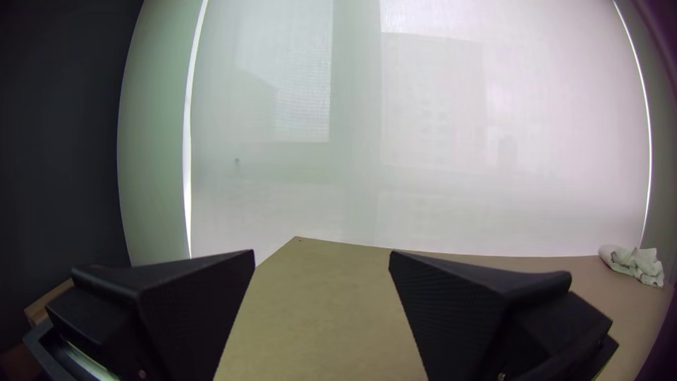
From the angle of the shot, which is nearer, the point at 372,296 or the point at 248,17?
the point at 372,296

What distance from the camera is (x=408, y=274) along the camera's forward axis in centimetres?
9.0

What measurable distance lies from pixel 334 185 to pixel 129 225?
103.4cm

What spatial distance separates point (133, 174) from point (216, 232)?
55.6 cm

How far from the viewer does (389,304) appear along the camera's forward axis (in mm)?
331

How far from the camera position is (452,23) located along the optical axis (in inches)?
17.61

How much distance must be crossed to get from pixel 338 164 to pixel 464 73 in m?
0.395

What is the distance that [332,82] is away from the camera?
1.815ft

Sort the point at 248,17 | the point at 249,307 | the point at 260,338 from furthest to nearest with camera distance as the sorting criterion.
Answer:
1. the point at 248,17
2. the point at 249,307
3. the point at 260,338

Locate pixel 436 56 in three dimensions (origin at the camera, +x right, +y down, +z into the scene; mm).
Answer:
(276, -332, 477)

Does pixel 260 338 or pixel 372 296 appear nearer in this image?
pixel 260 338

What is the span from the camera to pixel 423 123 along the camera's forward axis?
51.3 cm

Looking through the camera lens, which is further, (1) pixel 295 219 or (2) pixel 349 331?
(1) pixel 295 219

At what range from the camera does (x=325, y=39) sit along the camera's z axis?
0.540 meters

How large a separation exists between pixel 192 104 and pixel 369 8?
2.007ft

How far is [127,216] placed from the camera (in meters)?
0.896

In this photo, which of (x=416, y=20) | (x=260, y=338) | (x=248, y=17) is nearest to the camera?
(x=260, y=338)

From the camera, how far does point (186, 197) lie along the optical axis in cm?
72.9

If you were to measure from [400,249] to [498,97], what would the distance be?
460mm

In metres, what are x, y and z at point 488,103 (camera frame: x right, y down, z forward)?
(0.399, -0.218, 0.460)

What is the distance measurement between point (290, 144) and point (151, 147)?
0.615m

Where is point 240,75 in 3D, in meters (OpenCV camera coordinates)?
(-0.237, -0.339, 0.616)

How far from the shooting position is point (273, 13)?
56.3 cm
